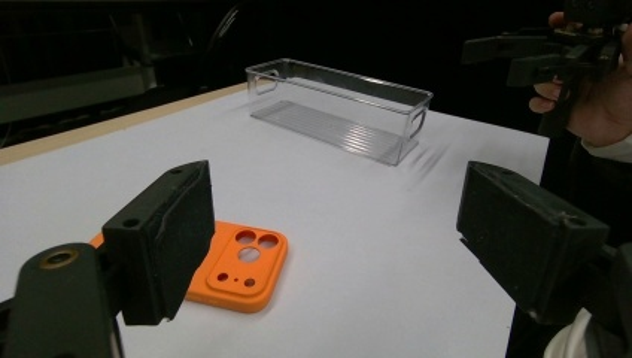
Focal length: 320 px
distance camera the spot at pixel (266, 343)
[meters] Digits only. 0.204
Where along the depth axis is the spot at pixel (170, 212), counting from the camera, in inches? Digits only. 3.0
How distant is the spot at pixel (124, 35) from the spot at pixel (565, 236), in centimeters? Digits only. 212.6
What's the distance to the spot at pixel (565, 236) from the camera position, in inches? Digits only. 2.7
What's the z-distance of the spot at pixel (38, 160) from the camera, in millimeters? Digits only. 366
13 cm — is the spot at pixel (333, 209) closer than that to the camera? no
